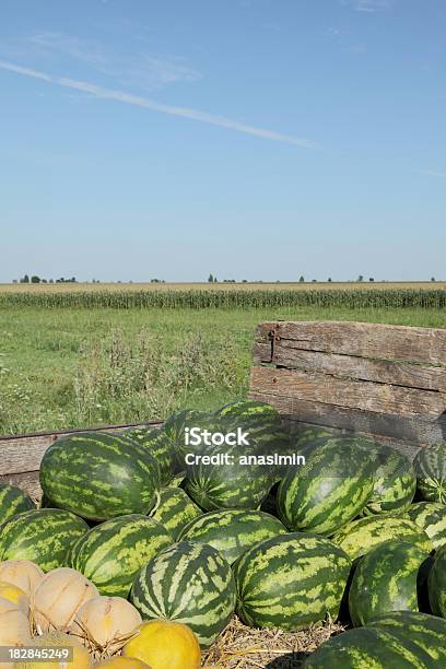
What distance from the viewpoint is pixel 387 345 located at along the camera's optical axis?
5336 mm

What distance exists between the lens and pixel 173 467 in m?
4.86

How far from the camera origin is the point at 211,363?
560 inches

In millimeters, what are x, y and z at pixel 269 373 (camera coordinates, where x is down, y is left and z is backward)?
(338, -405, -6133)

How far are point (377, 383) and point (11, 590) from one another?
126 inches

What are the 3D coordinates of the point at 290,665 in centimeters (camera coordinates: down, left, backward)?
(148, -30, -316)

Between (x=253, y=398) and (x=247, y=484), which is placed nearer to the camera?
(x=247, y=484)

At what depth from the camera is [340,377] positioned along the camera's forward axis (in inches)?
222

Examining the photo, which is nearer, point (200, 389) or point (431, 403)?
point (431, 403)

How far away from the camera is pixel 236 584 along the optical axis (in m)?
3.52

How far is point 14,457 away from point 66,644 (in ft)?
8.99

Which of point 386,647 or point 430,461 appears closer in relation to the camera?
point 386,647

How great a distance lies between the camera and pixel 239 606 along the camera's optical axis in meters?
3.49

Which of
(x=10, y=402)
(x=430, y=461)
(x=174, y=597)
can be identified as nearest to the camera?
(x=174, y=597)

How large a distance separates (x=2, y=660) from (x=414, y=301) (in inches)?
2339

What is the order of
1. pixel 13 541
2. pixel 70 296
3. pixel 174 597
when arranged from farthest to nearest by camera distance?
pixel 70 296 → pixel 13 541 → pixel 174 597

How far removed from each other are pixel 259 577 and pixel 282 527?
1.81 ft

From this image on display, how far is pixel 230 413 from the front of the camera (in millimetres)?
4945

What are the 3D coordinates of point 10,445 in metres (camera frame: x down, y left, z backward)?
(0.81, 1.54, -5.11)

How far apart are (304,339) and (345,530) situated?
7.43ft

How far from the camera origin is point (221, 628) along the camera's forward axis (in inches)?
128

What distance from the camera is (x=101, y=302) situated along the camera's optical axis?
57.8 metres

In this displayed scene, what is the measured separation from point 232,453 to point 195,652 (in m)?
1.60
